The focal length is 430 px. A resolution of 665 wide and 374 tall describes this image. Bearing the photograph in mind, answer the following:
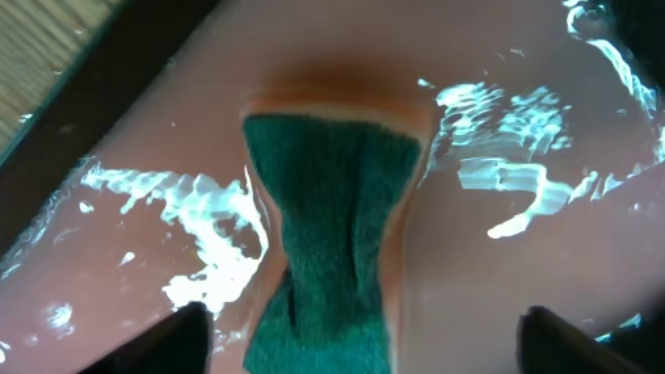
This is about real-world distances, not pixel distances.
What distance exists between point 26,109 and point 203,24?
2.68 inches

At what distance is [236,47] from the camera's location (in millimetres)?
125

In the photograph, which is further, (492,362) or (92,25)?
(492,362)

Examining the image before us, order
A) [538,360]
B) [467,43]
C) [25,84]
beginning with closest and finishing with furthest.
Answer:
[538,360]
[467,43]
[25,84]

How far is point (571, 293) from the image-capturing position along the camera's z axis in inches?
5.74

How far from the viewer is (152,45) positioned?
0.13 meters

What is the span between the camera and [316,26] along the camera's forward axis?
0.396ft

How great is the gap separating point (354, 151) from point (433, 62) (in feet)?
0.13

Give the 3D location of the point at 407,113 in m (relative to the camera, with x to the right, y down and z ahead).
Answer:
(0.023, -0.022, 0.128)

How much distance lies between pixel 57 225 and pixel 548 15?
168 millimetres

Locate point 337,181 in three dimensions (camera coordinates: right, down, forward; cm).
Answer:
(0.2, -0.1, 10.8)

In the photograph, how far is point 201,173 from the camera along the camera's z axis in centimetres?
14.0

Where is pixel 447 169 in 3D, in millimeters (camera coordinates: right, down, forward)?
(37, -5, 133)

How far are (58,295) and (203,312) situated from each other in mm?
94

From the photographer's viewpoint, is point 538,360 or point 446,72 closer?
point 538,360

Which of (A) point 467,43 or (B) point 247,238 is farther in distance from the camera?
(B) point 247,238

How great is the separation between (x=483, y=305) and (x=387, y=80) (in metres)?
0.09

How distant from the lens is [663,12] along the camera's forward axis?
4.30 inches

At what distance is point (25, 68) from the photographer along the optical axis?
139mm

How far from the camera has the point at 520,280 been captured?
5.73 inches

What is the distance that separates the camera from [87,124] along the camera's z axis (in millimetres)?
140

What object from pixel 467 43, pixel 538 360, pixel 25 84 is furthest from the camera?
pixel 25 84

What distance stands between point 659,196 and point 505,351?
0.08 m
